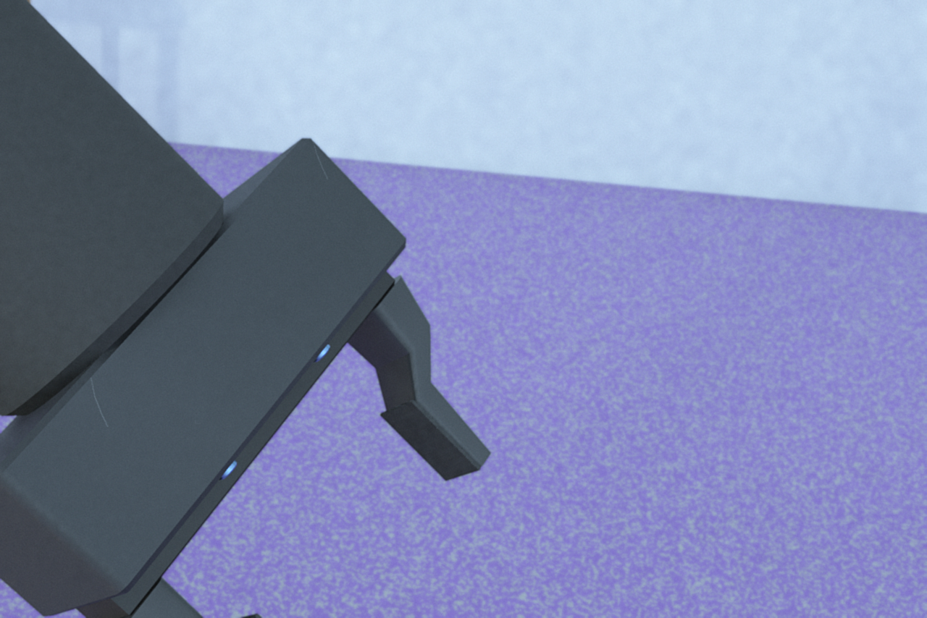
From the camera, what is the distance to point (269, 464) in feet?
6.391

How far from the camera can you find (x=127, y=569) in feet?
0.872

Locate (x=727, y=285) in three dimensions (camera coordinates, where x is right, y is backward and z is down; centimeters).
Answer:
(46.1, -255.7, -4.1)

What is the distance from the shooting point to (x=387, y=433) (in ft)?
6.707

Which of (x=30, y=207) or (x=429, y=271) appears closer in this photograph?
(x=30, y=207)

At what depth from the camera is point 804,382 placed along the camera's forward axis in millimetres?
2297

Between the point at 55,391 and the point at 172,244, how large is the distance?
36 mm

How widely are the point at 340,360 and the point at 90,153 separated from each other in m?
1.930

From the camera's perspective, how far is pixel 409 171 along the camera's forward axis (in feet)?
9.259

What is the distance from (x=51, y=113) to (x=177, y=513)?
0.078 m

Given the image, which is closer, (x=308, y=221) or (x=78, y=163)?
(x=78, y=163)

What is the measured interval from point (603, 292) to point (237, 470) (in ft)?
7.226

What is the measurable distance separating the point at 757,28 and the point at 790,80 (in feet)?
0.415

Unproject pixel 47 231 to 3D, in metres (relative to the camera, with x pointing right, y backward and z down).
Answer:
(-0.076, -0.268, -0.014)

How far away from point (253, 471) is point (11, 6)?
1686 millimetres

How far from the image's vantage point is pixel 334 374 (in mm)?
2161

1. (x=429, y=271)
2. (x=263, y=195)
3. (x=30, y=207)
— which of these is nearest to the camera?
(x=30, y=207)

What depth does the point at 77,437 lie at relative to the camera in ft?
0.877

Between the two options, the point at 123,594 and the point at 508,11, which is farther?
the point at 508,11

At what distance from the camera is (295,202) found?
0.308 meters

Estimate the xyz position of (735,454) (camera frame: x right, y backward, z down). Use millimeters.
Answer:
(389, -2097, 209)

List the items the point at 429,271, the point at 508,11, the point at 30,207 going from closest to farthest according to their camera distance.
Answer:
the point at 30,207 < the point at 429,271 < the point at 508,11

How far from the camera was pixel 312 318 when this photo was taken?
0.302m
